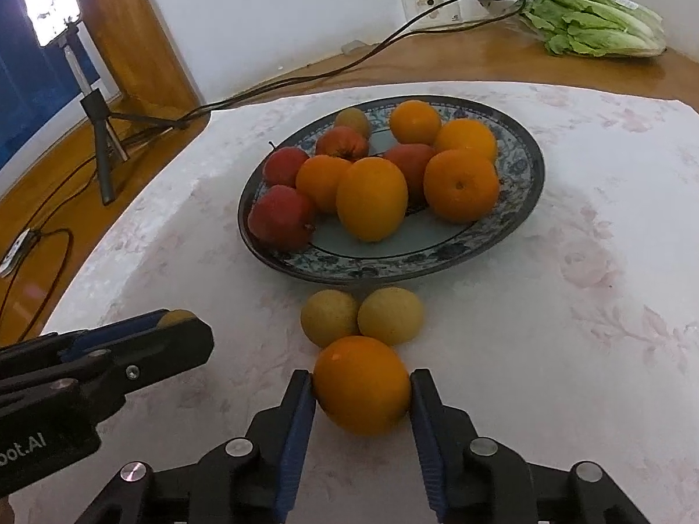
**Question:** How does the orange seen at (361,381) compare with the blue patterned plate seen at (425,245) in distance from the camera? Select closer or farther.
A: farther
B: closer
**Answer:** B

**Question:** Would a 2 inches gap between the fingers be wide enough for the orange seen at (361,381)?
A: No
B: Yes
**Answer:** B

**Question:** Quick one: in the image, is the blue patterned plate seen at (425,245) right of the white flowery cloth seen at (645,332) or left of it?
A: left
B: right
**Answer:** A

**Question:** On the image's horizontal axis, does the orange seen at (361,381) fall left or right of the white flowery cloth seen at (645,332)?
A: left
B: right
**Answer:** A

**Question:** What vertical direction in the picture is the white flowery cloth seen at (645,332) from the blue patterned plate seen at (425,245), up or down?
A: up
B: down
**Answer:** B

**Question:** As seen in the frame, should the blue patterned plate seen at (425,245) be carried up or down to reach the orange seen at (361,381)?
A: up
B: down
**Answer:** B

